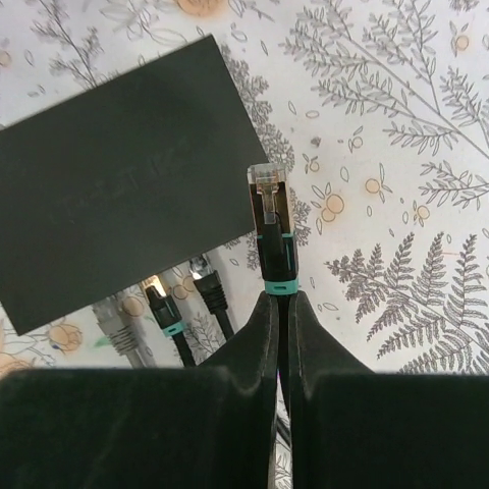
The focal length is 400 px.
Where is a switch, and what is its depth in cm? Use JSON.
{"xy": [106, 204], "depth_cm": 20.4}
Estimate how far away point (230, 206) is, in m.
0.206
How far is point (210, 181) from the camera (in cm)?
20.5
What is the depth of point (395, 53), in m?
0.227
